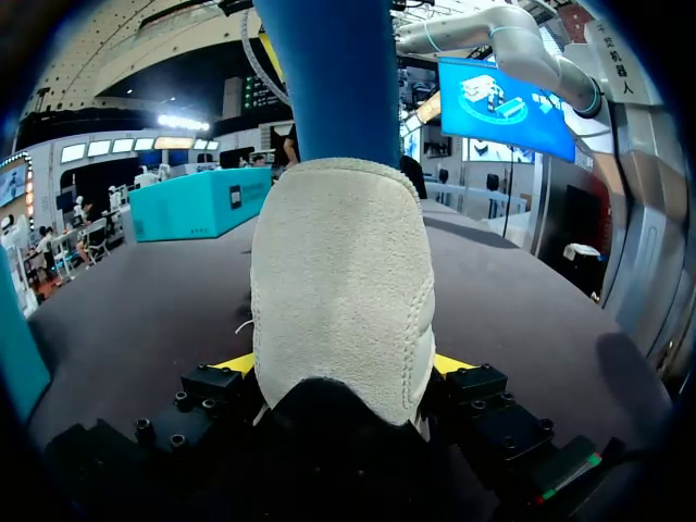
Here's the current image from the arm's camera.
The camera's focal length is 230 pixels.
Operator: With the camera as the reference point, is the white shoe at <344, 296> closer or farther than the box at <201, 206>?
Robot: closer
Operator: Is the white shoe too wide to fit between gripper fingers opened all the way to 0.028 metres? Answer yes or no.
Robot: Yes
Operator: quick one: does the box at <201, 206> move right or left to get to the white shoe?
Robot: right
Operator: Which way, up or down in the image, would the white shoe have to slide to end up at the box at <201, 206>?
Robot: up
